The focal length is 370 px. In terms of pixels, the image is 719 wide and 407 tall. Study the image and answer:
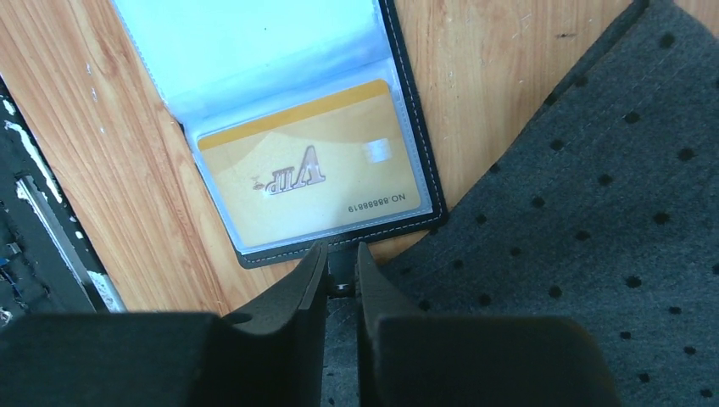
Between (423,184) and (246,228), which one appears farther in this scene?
(246,228)

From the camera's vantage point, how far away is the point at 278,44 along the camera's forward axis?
0.441 ft

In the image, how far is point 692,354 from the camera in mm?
152

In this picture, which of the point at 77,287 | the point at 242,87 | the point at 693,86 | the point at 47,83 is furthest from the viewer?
the point at 77,287

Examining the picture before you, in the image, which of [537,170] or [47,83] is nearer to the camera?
[537,170]

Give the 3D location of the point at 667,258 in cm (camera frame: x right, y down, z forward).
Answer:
(10.1, 1.8, 11.7)

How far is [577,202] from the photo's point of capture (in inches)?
5.22

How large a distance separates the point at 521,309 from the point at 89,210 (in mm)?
214

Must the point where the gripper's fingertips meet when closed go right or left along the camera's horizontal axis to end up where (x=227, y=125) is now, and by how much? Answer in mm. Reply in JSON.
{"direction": "left", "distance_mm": 47}

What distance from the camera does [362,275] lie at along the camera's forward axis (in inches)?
4.11

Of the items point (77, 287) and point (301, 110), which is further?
point (77, 287)

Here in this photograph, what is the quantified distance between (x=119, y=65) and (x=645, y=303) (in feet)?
0.739

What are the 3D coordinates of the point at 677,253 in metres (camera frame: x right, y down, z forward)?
(0.104, 0.017, 0.117)

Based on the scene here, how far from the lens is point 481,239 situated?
0.492 ft

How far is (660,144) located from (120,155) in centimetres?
22.2

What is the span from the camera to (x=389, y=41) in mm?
132

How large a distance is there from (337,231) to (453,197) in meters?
0.053

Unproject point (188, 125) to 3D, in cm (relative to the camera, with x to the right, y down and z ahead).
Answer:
(-7.1, -3.2, 15.4)

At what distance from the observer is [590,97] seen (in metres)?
0.118

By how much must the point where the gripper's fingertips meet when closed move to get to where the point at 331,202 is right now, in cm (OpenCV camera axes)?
(-0.5, -1.9, 0.9)

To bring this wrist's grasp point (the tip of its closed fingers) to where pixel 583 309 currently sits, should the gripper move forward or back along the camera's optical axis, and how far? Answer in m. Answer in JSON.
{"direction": "back", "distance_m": 0.022}

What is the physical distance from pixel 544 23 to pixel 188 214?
176mm

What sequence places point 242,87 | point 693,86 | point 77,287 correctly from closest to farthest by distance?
point 693,86 → point 242,87 → point 77,287

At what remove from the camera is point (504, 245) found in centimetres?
14.3

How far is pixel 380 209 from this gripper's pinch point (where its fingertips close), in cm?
2.4

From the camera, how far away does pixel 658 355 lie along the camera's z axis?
0.514ft
